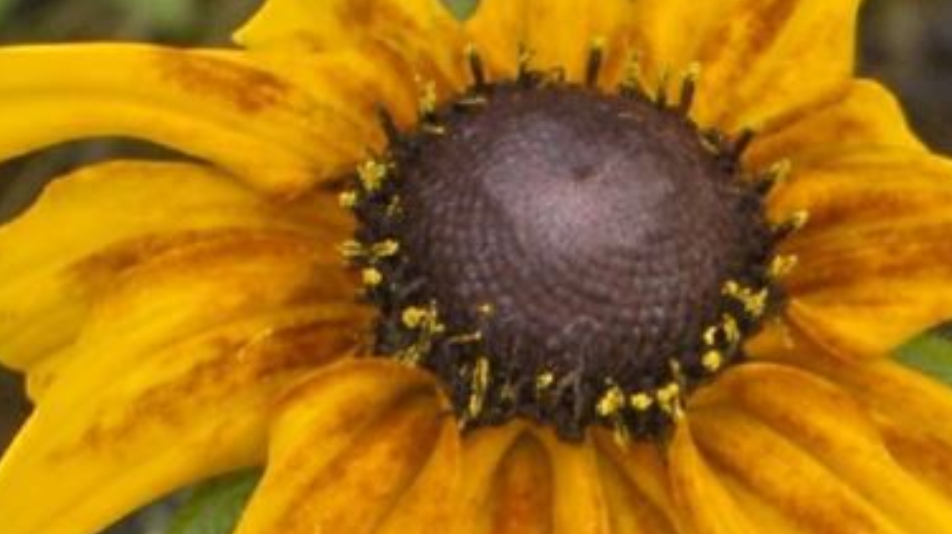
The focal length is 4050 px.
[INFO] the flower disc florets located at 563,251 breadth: 2 cm.
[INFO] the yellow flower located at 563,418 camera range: 19 cm.
